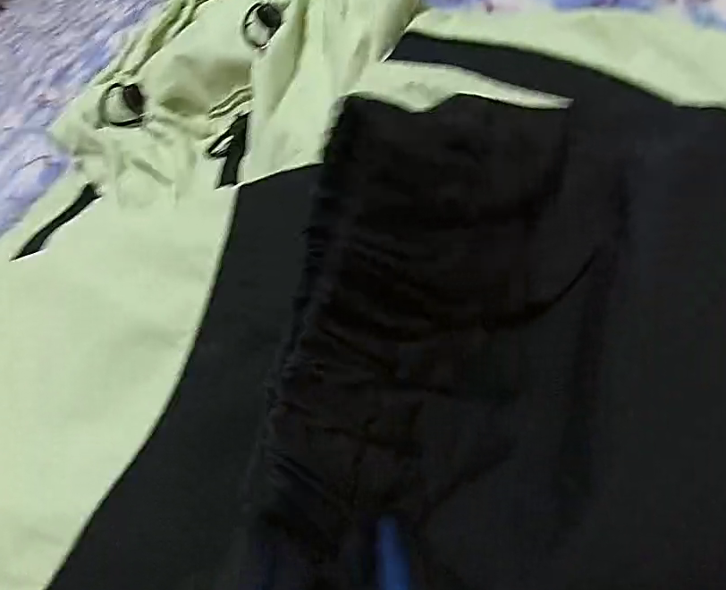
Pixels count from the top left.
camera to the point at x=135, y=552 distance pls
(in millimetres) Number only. 161
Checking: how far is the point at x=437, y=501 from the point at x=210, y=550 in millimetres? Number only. 76
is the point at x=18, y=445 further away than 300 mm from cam No
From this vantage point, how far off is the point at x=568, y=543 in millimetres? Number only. 116
